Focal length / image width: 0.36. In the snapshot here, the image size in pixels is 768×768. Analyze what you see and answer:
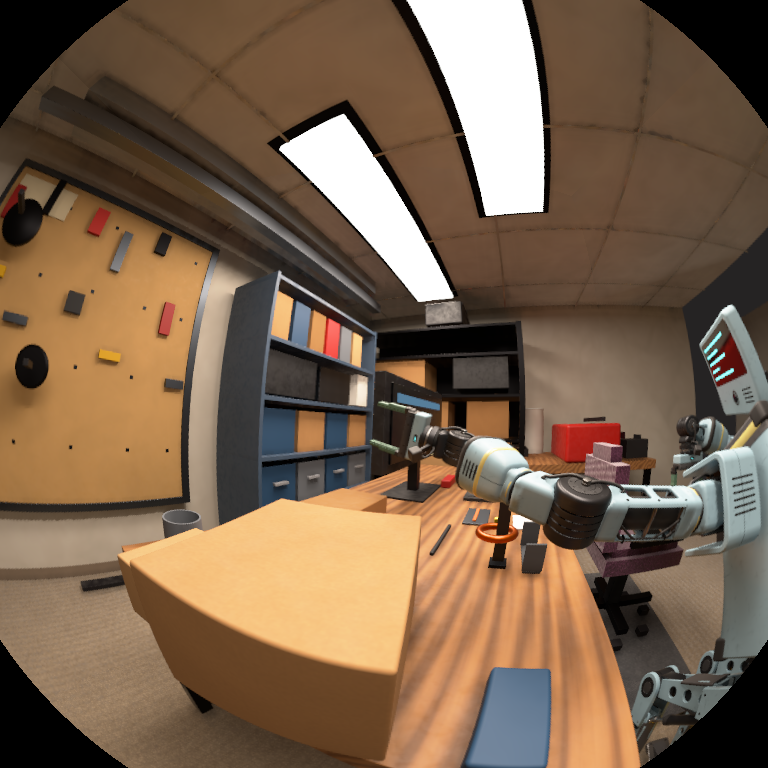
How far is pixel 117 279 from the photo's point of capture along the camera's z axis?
1059mm

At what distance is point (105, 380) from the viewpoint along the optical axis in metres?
1.045

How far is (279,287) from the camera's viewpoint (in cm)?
191.1

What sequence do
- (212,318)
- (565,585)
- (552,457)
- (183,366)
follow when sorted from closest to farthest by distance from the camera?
(565,585)
(183,366)
(212,318)
(552,457)

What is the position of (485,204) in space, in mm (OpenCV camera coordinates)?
(713, -1261, 1582)

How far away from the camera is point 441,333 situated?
3158mm

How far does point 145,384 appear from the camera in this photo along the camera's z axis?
1.307 metres

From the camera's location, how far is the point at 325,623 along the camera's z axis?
172mm

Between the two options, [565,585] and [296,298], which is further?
[296,298]

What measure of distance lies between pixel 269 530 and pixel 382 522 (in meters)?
0.194

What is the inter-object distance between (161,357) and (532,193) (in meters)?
2.696

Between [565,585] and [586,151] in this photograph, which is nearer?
[565,585]

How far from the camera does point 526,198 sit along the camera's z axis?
1.433m

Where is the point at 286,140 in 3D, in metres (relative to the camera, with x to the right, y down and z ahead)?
(-0.558, -1.395, 1.090)

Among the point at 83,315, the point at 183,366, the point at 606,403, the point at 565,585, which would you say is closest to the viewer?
the point at 565,585

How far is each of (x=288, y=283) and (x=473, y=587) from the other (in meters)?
2.023

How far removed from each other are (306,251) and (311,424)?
1.401 metres

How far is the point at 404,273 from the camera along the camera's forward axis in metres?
2.701

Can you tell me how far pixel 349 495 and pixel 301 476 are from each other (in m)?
1.114

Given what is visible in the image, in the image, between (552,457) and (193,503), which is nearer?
(193,503)

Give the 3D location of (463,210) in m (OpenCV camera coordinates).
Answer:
(0.596, -1.300, 1.746)

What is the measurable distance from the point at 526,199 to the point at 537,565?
2.045 m

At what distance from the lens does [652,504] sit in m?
0.243
